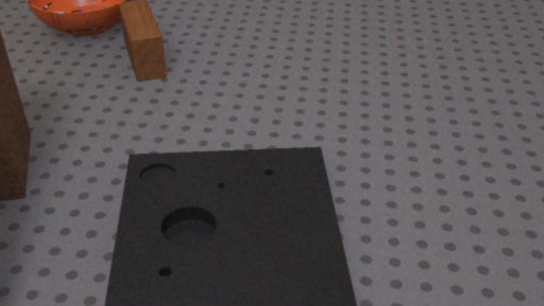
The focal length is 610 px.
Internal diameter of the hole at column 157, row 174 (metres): 0.022
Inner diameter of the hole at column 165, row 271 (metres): 0.007
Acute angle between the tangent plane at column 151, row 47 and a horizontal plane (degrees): 90
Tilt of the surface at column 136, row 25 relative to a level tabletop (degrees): 0
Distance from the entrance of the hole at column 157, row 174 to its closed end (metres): 0.003
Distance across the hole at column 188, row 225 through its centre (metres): 0.031
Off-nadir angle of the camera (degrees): 52
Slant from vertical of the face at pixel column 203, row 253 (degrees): 90
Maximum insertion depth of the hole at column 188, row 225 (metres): 0.010
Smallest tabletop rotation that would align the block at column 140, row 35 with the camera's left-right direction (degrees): 71
